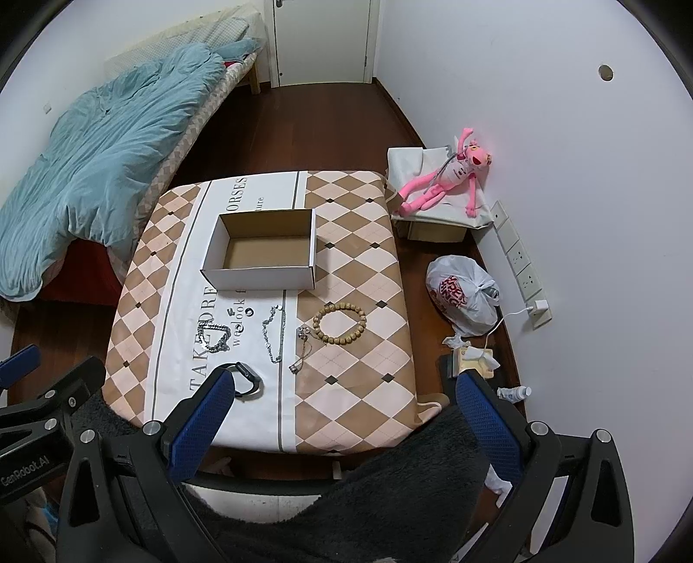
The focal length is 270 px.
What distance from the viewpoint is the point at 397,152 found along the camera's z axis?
1.015 meters

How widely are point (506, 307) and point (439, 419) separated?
603 mm

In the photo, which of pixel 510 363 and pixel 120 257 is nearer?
pixel 120 257

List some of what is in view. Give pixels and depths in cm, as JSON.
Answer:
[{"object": "plastic bag", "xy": [461, 295], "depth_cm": 73.8}, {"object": "pink plush toy", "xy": [446, 180], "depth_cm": 87.4}]

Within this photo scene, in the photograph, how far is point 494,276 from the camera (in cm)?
86.0

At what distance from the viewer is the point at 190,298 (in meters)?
0.422

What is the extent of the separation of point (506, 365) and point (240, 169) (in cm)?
152.2

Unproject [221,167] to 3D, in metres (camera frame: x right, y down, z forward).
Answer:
(-0.691, -0.711, 1.264)

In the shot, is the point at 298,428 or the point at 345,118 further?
the point at 345,118

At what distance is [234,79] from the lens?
3.539ft

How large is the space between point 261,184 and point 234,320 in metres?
0.330

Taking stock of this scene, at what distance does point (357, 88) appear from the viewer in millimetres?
1861

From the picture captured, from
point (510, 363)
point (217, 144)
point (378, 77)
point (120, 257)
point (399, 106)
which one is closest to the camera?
point (120, 257)

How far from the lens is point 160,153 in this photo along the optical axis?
56.9 cm

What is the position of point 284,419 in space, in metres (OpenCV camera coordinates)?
(-0.086, 0.178, 0.345)

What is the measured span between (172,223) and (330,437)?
21.42 inches

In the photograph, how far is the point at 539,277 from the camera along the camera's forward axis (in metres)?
0.626

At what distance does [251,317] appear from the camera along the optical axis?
414mm
